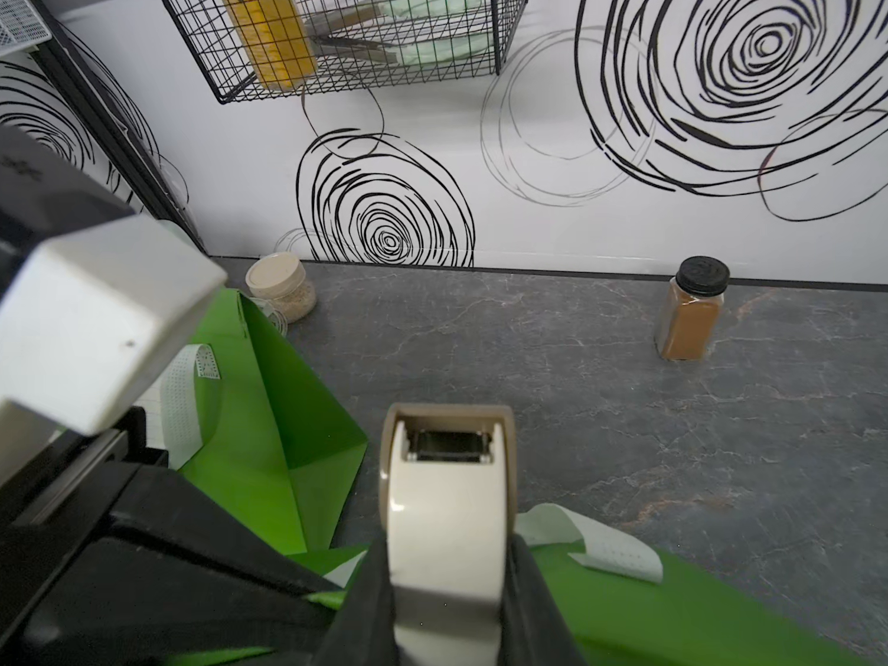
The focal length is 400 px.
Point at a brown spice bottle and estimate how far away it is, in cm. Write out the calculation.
Location: (694, 299)
Opposite edges: (676, 359), (706, 257)
Span in the image = sqrt((706 - 676)**2 + (359 - 257)**2) = 106 px
Real span ~ 10.8 cm
Depth = focal length * real span / span in the image = 400 * 10.8 / 106 = 40.8 cm
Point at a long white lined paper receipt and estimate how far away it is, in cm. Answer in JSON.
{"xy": [619, 552], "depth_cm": 13.4}
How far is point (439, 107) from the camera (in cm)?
50.2
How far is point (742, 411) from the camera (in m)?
0.393
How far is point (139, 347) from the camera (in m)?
0.068
